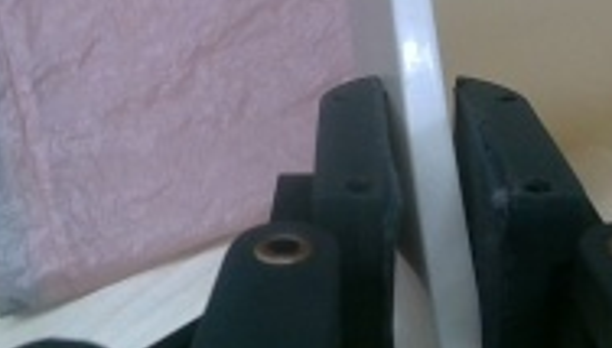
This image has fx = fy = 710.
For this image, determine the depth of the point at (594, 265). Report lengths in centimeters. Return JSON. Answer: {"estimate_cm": 6.8}
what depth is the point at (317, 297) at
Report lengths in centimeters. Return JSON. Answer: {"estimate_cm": 6.6}
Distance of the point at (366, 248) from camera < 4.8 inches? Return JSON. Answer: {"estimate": true}
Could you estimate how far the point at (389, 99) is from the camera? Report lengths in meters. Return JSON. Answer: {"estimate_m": 0.103}
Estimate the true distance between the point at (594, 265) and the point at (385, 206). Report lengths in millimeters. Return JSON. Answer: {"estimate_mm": 22}
